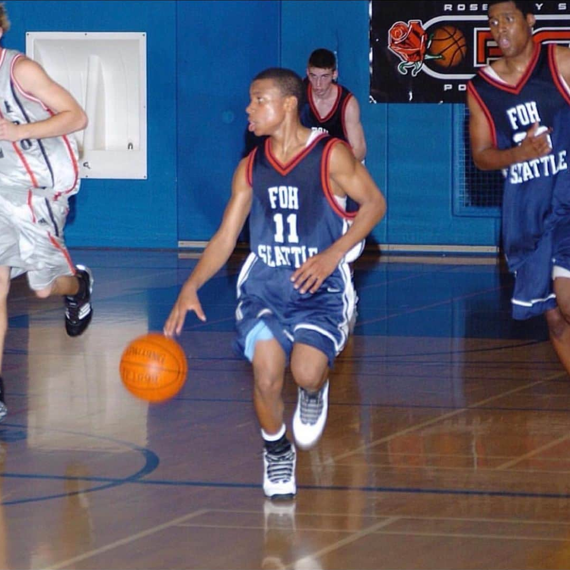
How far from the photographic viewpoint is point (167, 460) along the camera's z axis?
8.37 metres

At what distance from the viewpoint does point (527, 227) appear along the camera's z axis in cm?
939

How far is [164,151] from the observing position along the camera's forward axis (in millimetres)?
22848

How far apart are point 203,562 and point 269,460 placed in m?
1.30

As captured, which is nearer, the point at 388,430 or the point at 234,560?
the point at 234,560

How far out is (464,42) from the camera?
71.3 feet

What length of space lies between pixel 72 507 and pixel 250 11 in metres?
15.4

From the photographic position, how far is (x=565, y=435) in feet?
29.9

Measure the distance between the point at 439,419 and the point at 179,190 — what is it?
13477mm

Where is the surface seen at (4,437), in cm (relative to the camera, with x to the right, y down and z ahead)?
(-125, 68, 906)

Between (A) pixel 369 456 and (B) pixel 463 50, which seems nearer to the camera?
(A) pixel 369 456

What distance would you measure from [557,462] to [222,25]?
14.5 m

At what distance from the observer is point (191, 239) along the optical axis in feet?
75.6

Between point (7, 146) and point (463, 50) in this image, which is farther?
point (463, 50)

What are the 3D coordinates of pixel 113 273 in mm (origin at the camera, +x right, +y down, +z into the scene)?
(-1632, -111, 19426)

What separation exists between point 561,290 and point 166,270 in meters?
10.9

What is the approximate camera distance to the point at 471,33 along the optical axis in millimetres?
21647

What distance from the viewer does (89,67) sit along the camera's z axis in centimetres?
2256

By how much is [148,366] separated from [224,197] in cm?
1500

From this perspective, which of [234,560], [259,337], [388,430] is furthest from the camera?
[388,430]

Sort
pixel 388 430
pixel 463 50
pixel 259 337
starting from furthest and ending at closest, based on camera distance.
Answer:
pixel 463 50
pixel 388 430
pixel 259 337

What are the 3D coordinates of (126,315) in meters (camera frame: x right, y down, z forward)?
(-1.17, 0.22, 15.10)

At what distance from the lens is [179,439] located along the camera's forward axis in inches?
353
